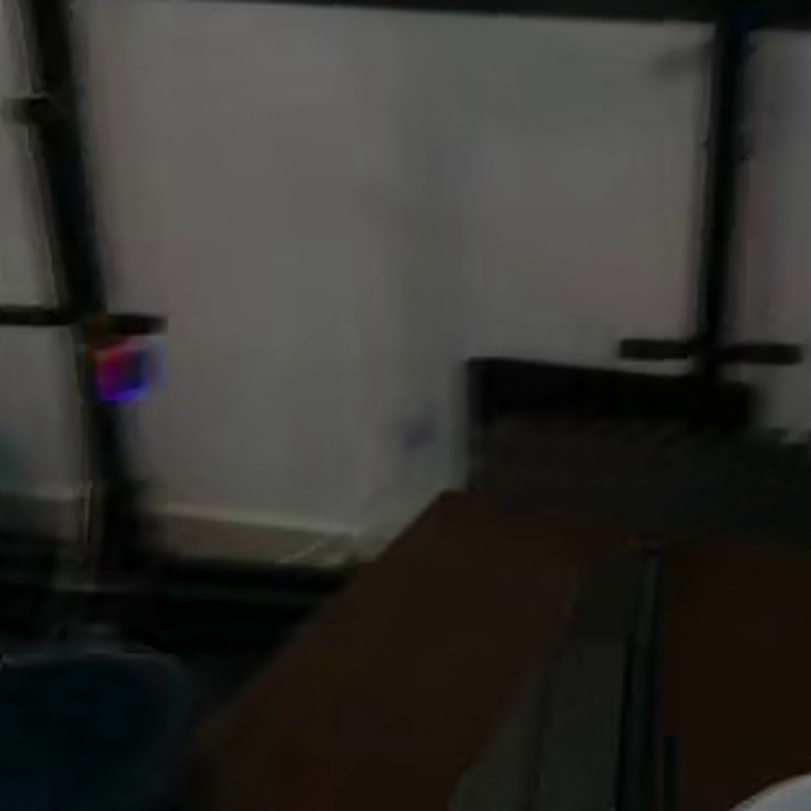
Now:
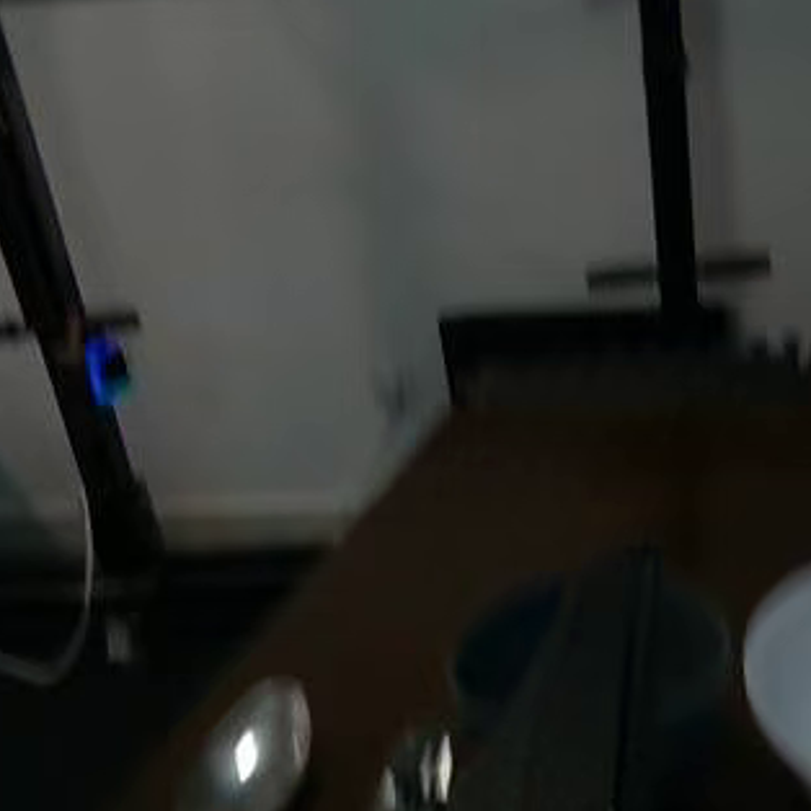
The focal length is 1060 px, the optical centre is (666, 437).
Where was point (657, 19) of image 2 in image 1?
[722, 101]
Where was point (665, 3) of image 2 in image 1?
[732, 86]
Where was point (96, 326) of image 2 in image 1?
[122, 323]
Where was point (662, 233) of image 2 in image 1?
[698, 312]
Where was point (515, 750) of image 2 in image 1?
on the gripper
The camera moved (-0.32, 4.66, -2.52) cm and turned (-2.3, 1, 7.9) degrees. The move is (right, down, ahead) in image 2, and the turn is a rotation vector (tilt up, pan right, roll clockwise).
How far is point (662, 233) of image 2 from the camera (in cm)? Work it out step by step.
In image 1: (698, 312)
Lens distortion: small
Without the rotation = (698, 312) rotated by (2.3, -1, -7.9) degrees = (659, 267)
Shift in y = 267 - 233 = 34 px
Pixels from centre = 267 - 437 = -170 px
Depth = (focal length * move down - pixels from centre * move ahead) / shift = (1060 * 4.66 - (-170) * (-2.52)) / 34 = (4939.6 - 428.4) / 34 = 4511.2 / 34 = 132.7 cm
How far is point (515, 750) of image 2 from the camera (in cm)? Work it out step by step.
In image 1: it moves with the camera, so can't triangulate
Depth ~ 7.3 cm
